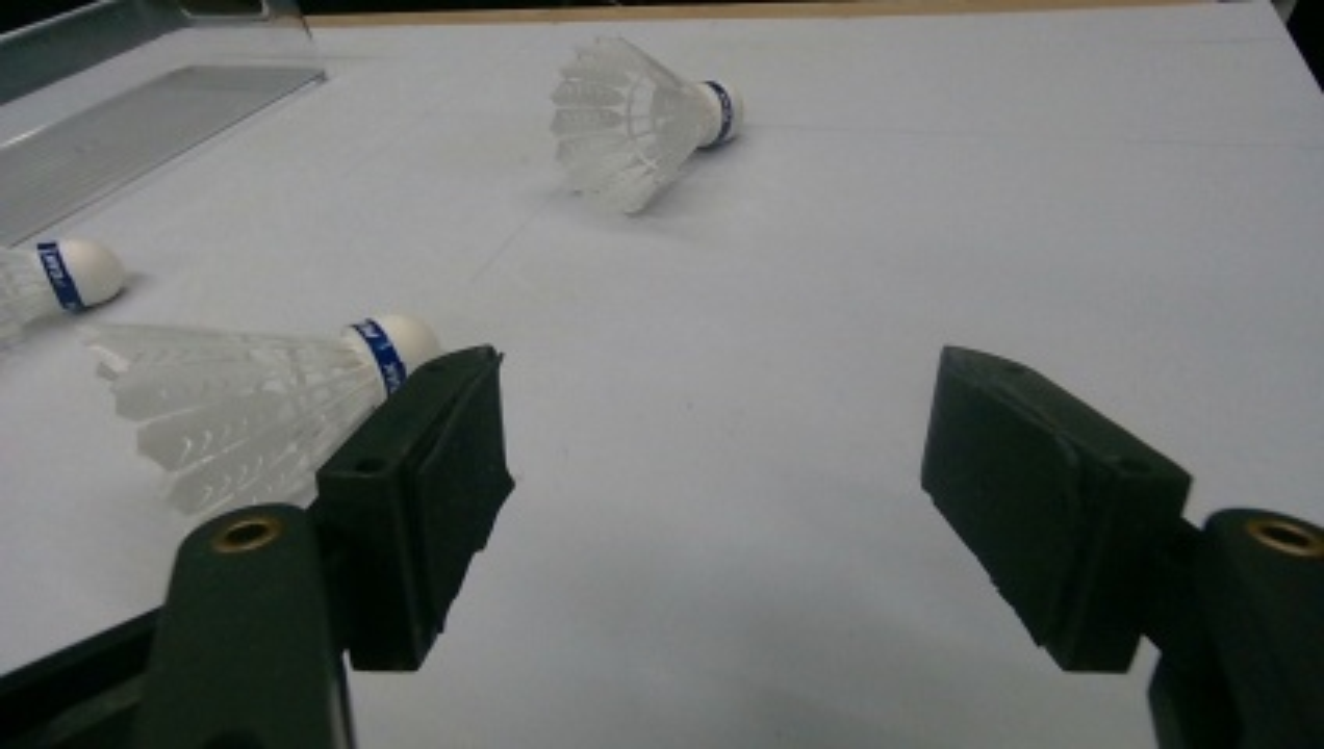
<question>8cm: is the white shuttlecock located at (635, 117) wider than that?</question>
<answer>no</answer>
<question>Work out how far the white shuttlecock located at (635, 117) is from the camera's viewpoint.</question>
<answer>Looks like 264mm.</answer>
